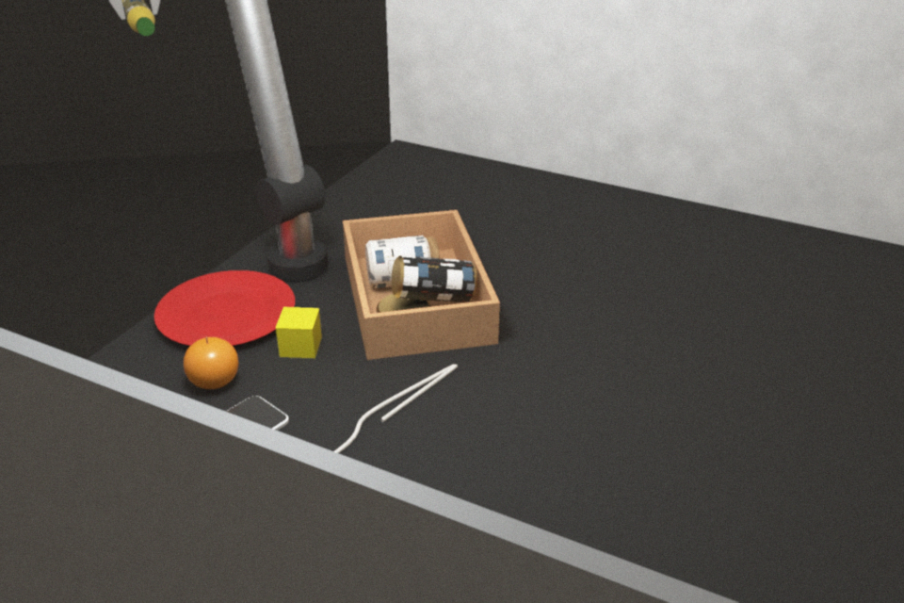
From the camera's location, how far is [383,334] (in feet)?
4.214

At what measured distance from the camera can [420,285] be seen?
132.5cm

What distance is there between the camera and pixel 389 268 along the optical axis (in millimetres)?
1416

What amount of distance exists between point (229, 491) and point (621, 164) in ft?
4.065

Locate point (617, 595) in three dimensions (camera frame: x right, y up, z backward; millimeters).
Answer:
(109, -194, -581)

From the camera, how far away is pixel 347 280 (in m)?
1.488

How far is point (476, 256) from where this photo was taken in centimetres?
140.8

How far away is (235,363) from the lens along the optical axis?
1232 millimetres

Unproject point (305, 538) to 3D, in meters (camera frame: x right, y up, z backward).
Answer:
(-0.119, -0.193, -0.717)

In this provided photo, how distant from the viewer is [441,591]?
2.192 ft

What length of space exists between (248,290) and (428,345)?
0.341m

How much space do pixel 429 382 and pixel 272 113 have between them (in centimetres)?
48.7

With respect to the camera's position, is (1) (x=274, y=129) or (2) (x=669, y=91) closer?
(1) (x=274, y=129)

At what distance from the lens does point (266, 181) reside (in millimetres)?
1401

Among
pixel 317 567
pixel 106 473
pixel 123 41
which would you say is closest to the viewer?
pixel 317 567

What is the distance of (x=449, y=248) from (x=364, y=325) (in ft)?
1.138

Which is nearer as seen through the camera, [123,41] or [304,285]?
[304,285]
